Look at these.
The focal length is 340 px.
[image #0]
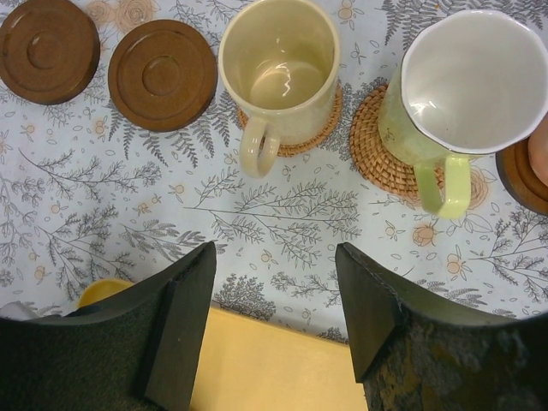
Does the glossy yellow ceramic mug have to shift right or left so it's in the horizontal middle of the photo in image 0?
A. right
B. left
B.
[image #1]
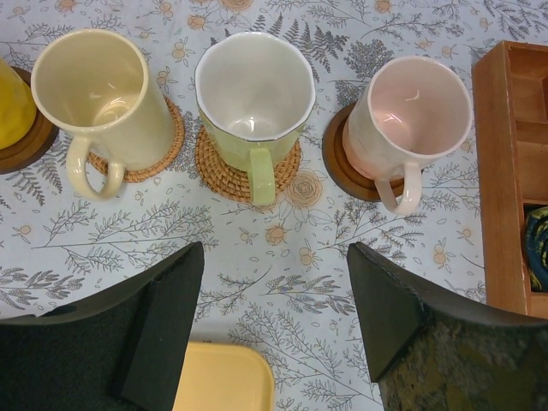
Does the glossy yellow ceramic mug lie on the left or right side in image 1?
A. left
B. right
A.
